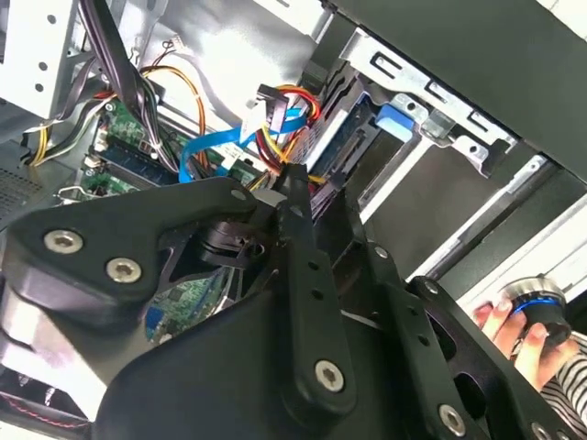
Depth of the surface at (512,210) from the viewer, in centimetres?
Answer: I'd estimate 16.2 cm.
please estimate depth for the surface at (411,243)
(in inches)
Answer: Somewhere near 9.6 in.
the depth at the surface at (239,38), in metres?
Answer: Maybe 0.287 m.
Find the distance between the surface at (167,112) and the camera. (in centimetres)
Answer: Its depth is about 31.8 cm.
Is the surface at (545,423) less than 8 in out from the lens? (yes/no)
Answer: yes
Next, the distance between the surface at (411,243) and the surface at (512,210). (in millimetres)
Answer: Roughly 86 mm in a straight line.
